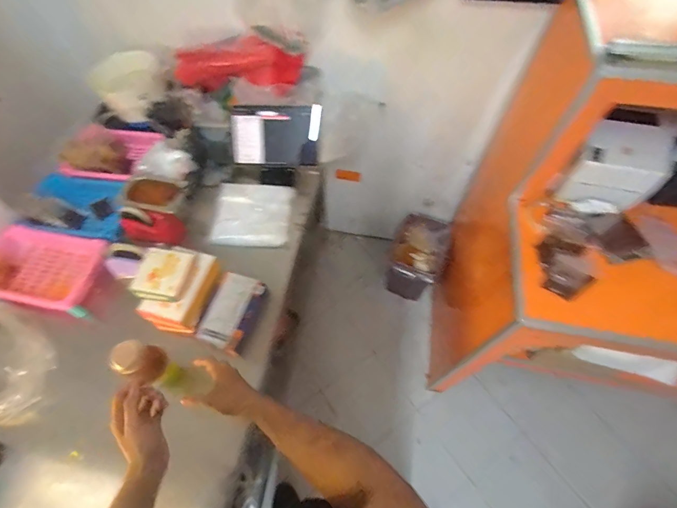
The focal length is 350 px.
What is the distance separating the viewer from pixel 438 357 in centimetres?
166.7

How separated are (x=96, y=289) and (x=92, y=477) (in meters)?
0.431

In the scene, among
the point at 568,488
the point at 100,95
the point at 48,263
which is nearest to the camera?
the point at 48,263

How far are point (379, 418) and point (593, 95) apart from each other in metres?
1.320

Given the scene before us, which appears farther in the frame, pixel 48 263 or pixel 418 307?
pixel 418 307

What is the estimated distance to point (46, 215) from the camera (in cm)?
96.8

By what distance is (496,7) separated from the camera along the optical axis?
929mm

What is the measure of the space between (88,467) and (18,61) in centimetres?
97.7

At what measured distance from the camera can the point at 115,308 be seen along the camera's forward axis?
84.1cm

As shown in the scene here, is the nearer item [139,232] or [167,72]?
[139,232]

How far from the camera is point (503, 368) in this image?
1.585m

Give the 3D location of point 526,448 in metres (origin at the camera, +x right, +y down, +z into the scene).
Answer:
(0.812, 0.845, 1.504)

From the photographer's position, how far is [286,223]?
975 mm

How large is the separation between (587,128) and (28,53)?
1296mm

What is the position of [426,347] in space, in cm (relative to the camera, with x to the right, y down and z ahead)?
(39.9, 43.1, 157.7)

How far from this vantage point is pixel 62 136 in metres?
1.039

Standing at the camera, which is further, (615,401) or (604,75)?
(615,401)

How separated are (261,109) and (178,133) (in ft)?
0.866

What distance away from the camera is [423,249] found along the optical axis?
1.535 meters

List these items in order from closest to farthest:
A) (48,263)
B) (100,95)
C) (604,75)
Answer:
(604,75), (48,263), (100,95)

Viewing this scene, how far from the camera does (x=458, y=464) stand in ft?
5.265

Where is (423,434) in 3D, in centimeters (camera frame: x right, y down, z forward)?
(41.1, 88.0, 166.5)

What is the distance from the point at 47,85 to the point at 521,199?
50.95 inches
